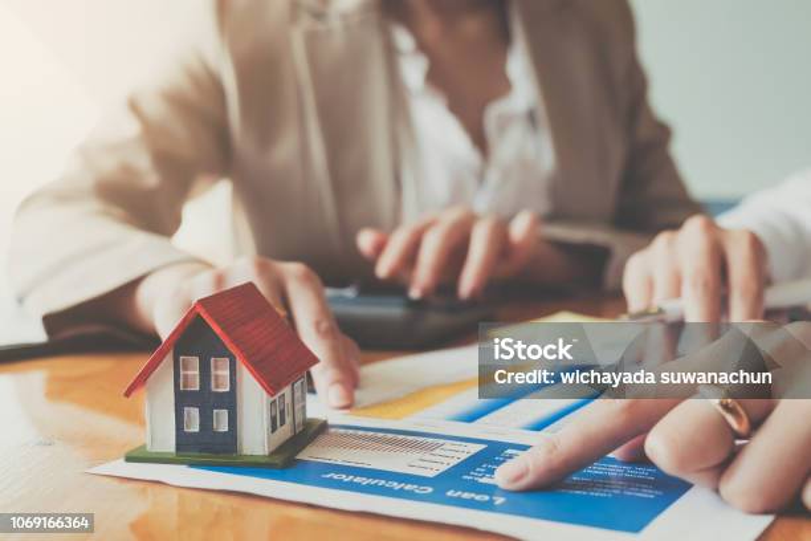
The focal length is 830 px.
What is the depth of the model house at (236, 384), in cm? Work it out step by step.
Opposite edges: (124, 391), (306, 391)
Physical span ≈ 8.7 cm
Span in pixels = 306 - 124 = 182 px
Distance = focal length · physical span / span in pixels = 830 · 8.7 / 182 = 39.7 cm
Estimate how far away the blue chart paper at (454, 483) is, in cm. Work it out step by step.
Opposite edges: (198, 468), (637, 533)
Physical span ≈ 19.2 cm
Span in pixels = √((637 - 198)² + (533 - 468)²) = 444 px
Distance = focal length · physical span / span in pixels = 830 · 19.2 / 444 = 35.9 cm
